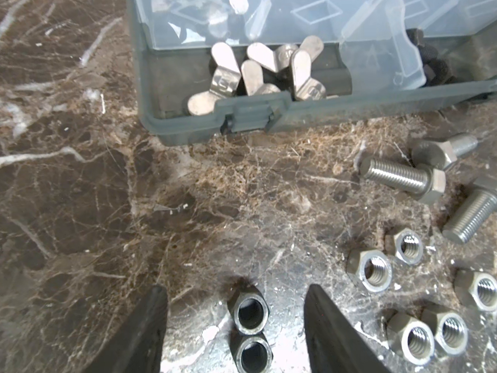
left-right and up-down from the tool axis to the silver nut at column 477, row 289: 18 cm right and 7 cm down
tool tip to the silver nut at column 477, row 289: 20 cm
